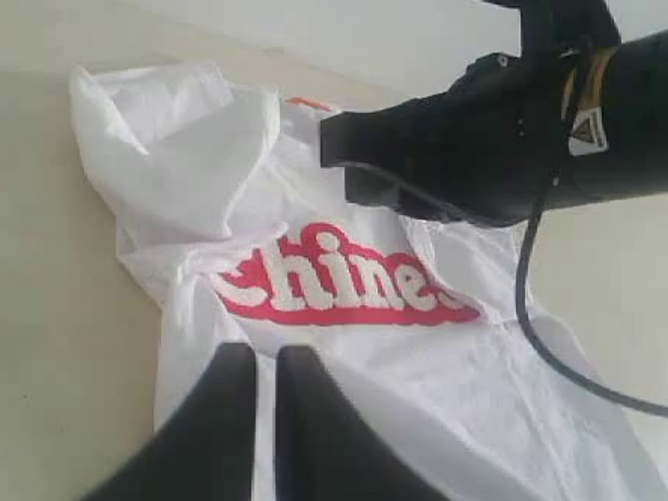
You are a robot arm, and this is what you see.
From where this photo was taken, how far away is the spot at <428, 437>? No need to be exact.
Answer: 50 cm
What's the depth to the spot at <509, 372>? No need to be exact.
Answer: 59 cm
Let me know how far beyond the spot at <647, 468> the spot at <438, 44> sits along the viewing direction. No need to be exact.
Answer: 10 cm
How far away does the spot at <458, 357> sit from the point where this was shot? No need to be exact.
Answer: 56 cm
Could you tell me how far apart the spot at <509, 372> and the spot at <647, 468> really are? No need to be exact.
Answer: 14 cm
how about the spot at <409, 352>, is it farther than 30 cm from the camera
Answer: yes
